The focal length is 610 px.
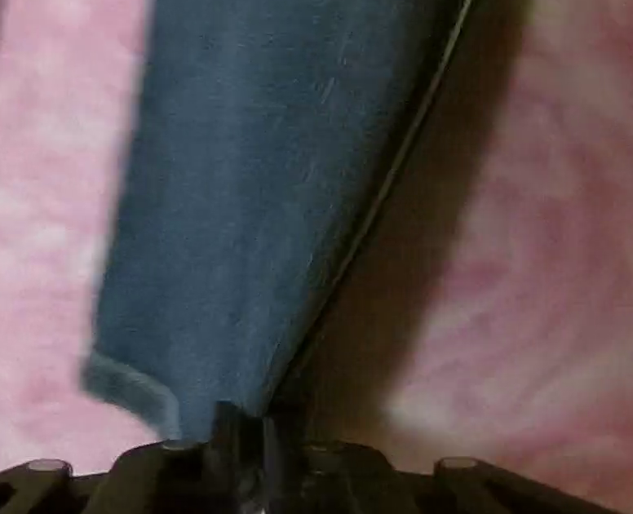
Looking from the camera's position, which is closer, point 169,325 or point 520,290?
point 520,290

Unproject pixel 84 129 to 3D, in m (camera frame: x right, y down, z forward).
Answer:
(-0.114, -0.064, 0.279)

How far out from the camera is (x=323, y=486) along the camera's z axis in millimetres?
97

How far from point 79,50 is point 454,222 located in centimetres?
22.3

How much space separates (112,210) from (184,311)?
0.226 feet

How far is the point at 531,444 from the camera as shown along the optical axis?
0.155m

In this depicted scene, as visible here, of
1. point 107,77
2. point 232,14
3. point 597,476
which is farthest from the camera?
point 107,77

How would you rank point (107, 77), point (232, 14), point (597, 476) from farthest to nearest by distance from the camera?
point (107, 77), point (232, 14), point (597, 476)

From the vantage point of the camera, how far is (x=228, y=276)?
0.195 metres

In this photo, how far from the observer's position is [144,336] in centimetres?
22.3

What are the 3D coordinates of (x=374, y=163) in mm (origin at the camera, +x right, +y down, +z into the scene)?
(17, -26, 168)

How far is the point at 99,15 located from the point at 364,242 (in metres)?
0.203

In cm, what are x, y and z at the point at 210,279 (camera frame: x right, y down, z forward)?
(-3.6, 0.8, 20.2)

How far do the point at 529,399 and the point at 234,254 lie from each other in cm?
10.2

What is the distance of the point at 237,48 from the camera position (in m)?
0.199

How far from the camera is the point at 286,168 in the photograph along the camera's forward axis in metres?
0.181

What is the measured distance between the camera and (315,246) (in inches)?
6.82

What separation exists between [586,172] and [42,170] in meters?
0.267

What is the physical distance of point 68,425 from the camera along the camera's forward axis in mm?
277

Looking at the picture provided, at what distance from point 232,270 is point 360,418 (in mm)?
63

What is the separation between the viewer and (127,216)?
236 millimetres

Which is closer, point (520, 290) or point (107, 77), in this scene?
point (520, 290)

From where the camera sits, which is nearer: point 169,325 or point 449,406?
point 449,406
